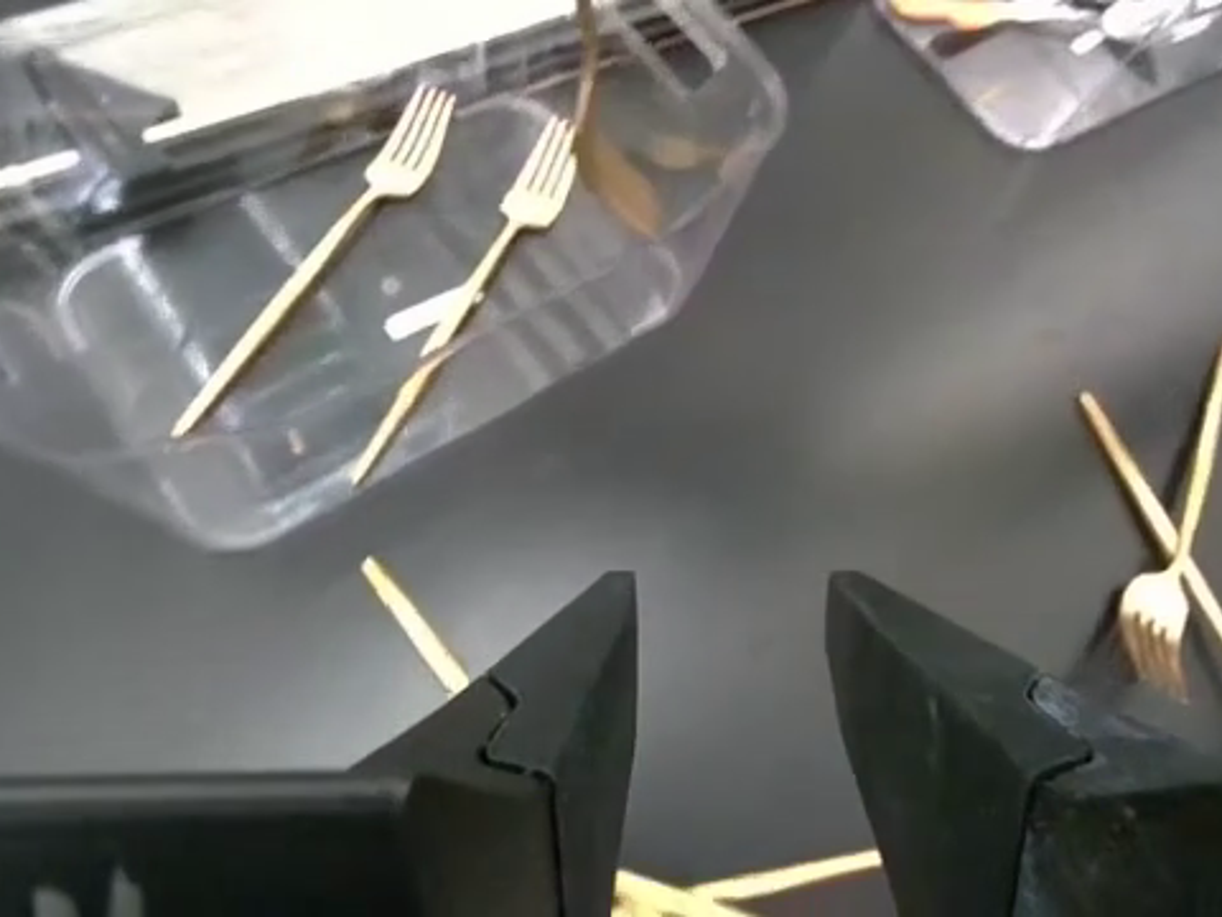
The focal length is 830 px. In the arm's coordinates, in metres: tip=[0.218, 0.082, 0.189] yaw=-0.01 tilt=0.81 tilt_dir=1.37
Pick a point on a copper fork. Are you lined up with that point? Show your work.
Copper fork: at (400, 169)
Where the gripper would land if lowered straight down: (583, 762)
Error right in the picture ≈ -0.091 m
Error up in the picture ≈ 0.246 m
Picture right, in the arm's axes = (cos(yaw), sin(yaw)) = (cos(-0.01), sin(-0.01)) = (1.000, -0.010)
Picture up, in the arm's axes = (-sin(yaw), cos(yaw)) = (0.010, 1.000)
Move = error right * picture right + error up * picture up = -0.091 * (1.000, -0.010) + 0.246 * (0.010, 1.000) = (-0.089, 0.247) m
Target = tip + move = (0.218, 0.082) + (-0.089, 0.247) = (0.129, 0.329) m
Length of the move = sqrt((-0.089)^2 + 0.247^2) = 0.263 m
Lined up (within 0.02 m)? 0.263 >= 0.02, so no
